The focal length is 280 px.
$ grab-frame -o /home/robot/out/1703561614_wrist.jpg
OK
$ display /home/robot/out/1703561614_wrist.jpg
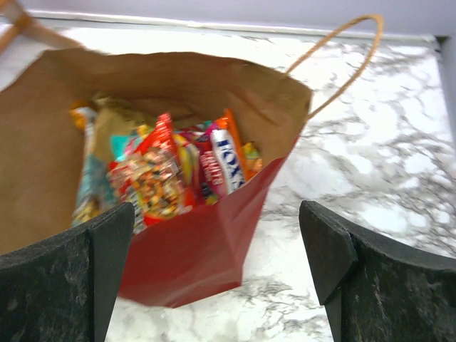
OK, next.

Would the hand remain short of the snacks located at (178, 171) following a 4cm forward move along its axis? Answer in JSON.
{"answer": true}
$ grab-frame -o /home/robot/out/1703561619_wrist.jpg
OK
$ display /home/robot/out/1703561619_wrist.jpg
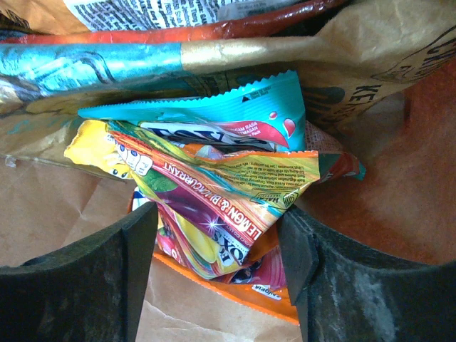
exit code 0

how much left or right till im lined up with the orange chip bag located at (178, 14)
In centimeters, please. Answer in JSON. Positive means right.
{"right_cm": -1.1}
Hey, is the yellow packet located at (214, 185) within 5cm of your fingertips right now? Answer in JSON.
{"answer": true}
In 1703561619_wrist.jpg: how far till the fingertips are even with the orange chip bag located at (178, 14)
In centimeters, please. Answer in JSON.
{"answer_cm": 2.9}
